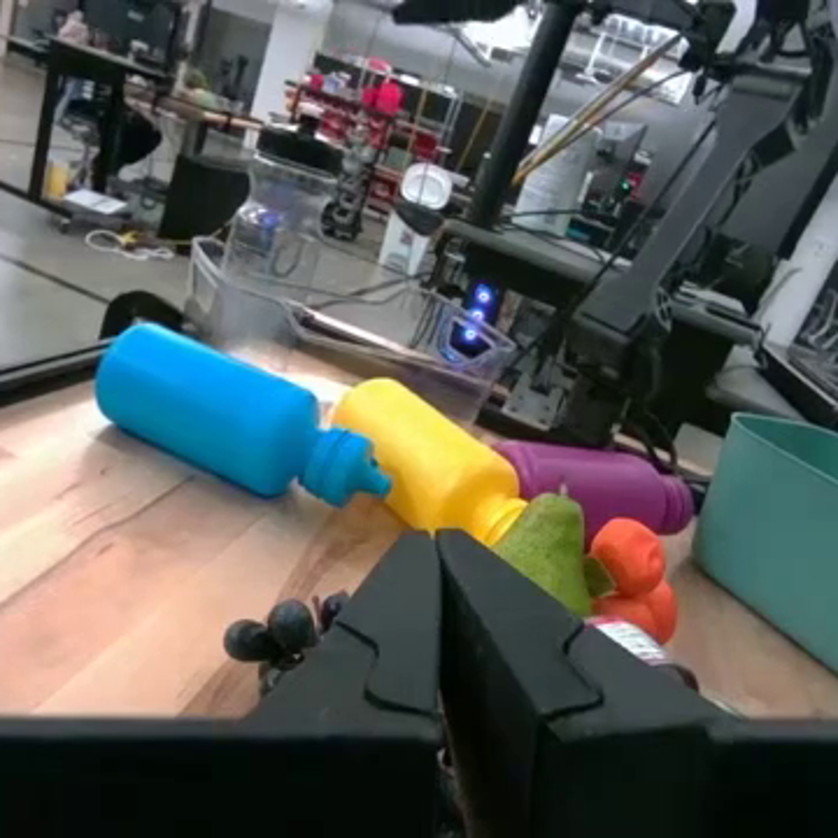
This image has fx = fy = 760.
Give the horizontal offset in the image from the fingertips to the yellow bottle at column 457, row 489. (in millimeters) That's 44 millimeters to the right.
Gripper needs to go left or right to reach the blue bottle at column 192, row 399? The answer is left.
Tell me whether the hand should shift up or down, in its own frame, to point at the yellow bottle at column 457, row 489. The gripper should go down.
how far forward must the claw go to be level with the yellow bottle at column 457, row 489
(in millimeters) That'd be 325 millimeters.
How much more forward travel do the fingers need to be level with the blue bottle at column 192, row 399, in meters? 0.35 meters from the fingertips.
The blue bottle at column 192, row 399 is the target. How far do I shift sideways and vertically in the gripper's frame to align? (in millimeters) Move 121 millimeters to the left and 90 millimeters down.
